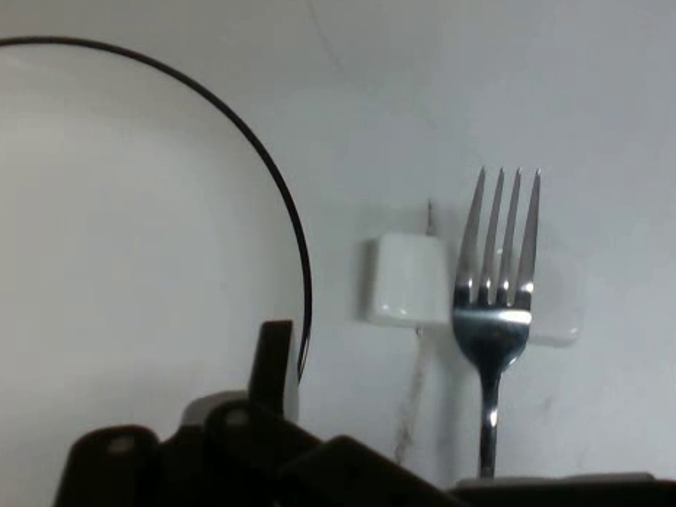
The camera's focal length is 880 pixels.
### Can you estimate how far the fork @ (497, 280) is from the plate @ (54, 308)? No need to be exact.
159 mm

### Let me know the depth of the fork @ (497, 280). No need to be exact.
314 mm

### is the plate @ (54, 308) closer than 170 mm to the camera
no

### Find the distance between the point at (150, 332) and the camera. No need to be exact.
318 mm

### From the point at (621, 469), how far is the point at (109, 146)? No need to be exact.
218 mm

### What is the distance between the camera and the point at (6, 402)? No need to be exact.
313 mm

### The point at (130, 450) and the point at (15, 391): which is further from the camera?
the point at (15, 391)

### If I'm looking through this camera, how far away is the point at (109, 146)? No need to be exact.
324 mm

